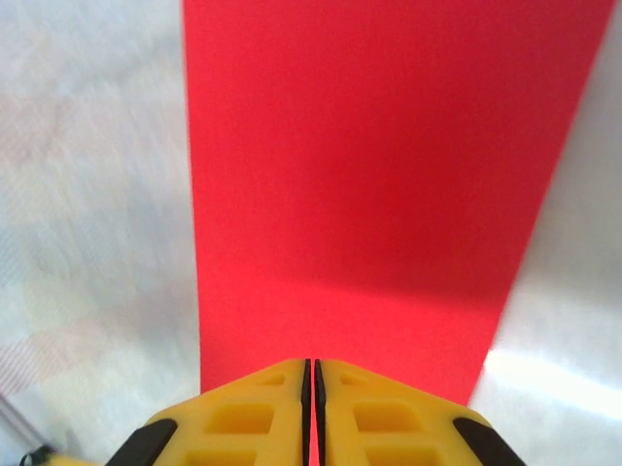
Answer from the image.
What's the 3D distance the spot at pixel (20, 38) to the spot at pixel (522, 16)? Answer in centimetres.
About 28.9 cm.
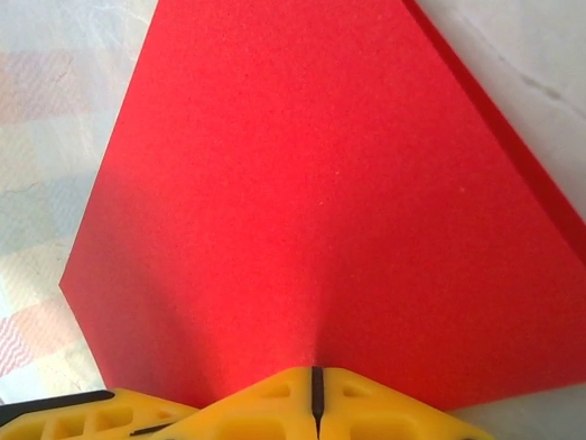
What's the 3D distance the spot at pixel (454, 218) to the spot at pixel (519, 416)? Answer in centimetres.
About 3.3 cm.
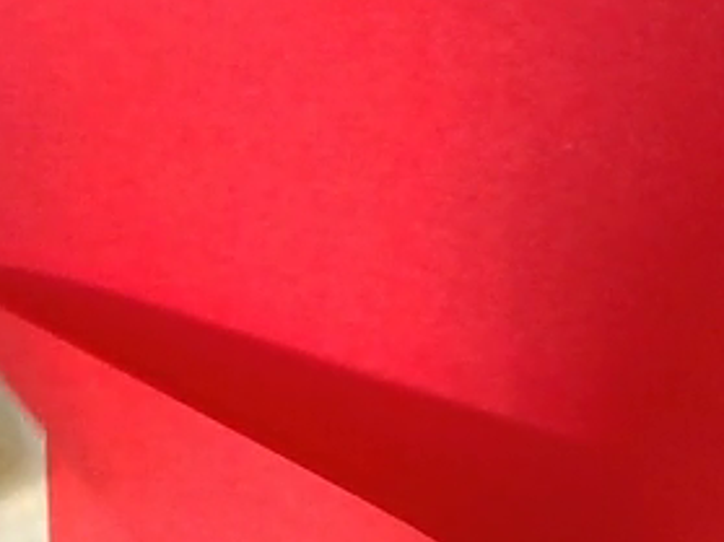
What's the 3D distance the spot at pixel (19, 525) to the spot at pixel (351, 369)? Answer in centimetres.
About 8.1 cm.
